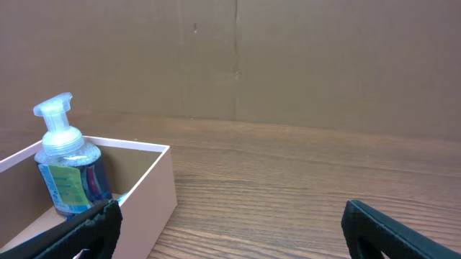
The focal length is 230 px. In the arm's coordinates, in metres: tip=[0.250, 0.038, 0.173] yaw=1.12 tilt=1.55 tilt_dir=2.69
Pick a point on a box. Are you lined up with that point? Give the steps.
Box: at (138, 165)
Spot straight below the gripper: below the picture
Gap right in the picture ≈ -0.131 m
Gap up in the picture ≈ 0.210 m
Picture right, in the arm's axes = (cos(yaw), sin(yaw)) = (cos(1.12), sin(1.12)) = (0.436, 0.900)
Picture up, in the arm's axes = (-sin(yaw), cos(yaw)) = (-0.900, 0.436)
Move = gap right × picture right + gap up × picture up = -0.131 × (0.436, 0.900) + 0.210 × (-0.900, 0.436) = (-0.246, -0.026) m
Goal = tip + move = (0.250, 0.038) + (-0.246, -0.026) = (0.004, 0.012) m
Length of the move = √((-0.246)² + (-0.026)²) = 0.247 m
Lined up (within 0.02 m)? 0.247 ≥ 0.02, so no
